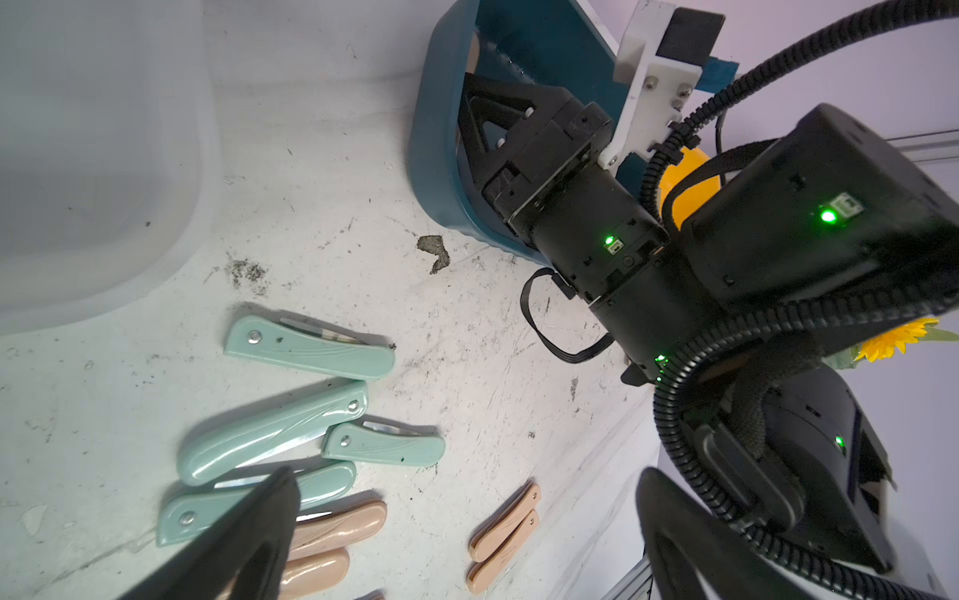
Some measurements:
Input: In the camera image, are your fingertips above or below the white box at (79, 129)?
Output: below
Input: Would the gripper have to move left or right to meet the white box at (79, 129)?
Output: left
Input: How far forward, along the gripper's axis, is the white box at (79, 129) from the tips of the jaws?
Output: 8.7 centimeters
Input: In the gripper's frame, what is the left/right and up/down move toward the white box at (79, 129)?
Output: left 15.8 centimeters, then up 8.3 centimeters
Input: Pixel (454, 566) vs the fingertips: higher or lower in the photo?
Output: lower
